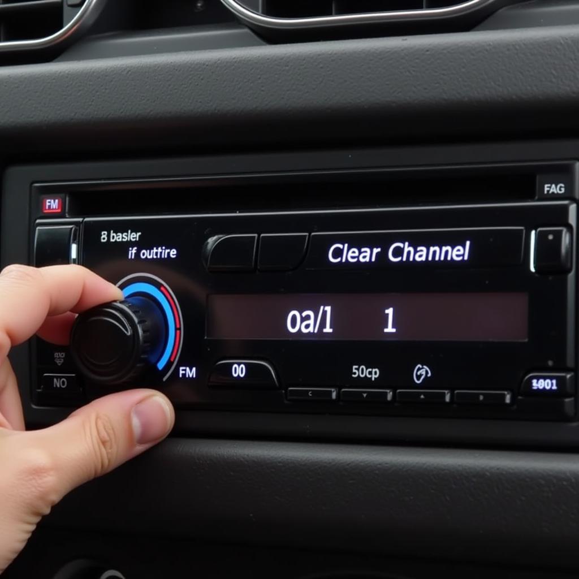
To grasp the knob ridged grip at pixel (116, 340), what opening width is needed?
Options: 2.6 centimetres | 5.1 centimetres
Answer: 2.6 centimetres
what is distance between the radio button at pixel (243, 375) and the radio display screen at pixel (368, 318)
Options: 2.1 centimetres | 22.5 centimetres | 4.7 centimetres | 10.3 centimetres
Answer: 4.7 centimetres
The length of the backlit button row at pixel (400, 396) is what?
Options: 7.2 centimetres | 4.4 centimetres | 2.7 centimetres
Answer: 7.2 centimetres
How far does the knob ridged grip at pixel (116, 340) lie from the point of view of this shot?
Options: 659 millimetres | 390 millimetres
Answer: 390 millimetres
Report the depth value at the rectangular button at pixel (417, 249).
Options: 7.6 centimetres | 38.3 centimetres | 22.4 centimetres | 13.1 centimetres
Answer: 38.3 centimetres
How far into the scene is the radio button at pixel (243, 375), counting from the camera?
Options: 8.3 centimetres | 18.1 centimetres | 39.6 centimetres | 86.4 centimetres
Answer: 39.6 centimetres
